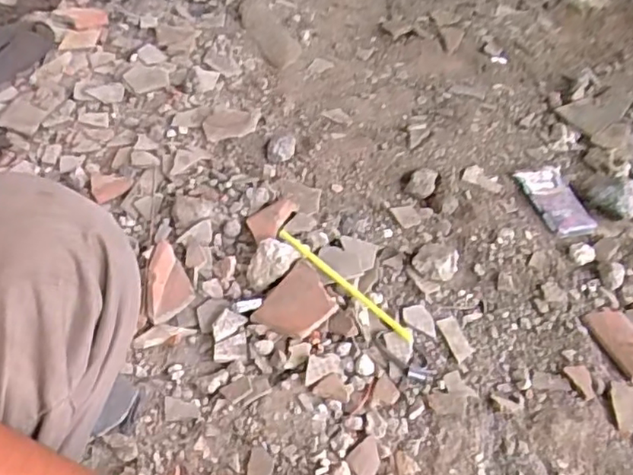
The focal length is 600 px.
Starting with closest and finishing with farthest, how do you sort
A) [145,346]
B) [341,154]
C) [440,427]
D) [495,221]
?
[440,427] < [145,346] < [495,221] < [341,154]

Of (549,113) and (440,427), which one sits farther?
(549,113)

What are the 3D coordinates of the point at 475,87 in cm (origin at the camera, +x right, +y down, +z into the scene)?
(25.6, -24.1, 96.6)

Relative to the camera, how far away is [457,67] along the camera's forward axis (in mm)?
1007

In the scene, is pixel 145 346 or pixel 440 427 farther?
pixel 145 346

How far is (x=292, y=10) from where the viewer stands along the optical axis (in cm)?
114.2

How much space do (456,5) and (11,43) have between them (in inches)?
31.58

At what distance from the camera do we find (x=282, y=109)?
3.116 feet

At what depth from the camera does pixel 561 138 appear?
0.882 metres

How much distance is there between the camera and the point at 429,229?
0.745m

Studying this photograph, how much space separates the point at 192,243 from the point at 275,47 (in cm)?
47.3

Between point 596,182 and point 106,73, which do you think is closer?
point 596,182

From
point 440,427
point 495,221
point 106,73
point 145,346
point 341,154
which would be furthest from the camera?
point 106,73

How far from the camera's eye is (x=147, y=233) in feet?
2.503

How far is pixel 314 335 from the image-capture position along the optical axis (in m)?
0.637

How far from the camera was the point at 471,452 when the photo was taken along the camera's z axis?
0.569m

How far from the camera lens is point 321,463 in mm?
558

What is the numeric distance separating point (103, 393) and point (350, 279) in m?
0.401

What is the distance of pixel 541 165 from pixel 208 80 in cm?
53.2

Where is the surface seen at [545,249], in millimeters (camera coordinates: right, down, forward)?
(278, 14, 730)

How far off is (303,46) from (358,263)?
0.529m

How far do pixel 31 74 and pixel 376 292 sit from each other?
28.51 inches

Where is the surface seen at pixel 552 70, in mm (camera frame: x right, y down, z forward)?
(399, -282, 1014)
